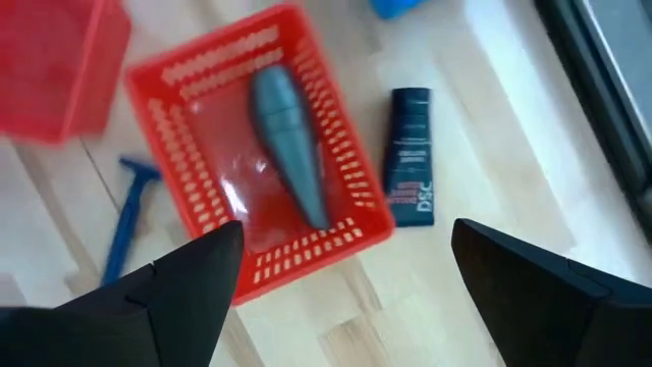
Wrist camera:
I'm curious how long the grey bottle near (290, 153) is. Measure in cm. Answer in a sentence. In real life, the grey bottle near (290, 153) is about 10.1 cm long.
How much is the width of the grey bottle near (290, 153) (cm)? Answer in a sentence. The grey bottle near (290, 153) is approximately 3.2 cm in width.
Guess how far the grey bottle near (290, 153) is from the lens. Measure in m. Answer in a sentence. The grey bottle near (290, 153) has a depth from the camera of 0.205 m.
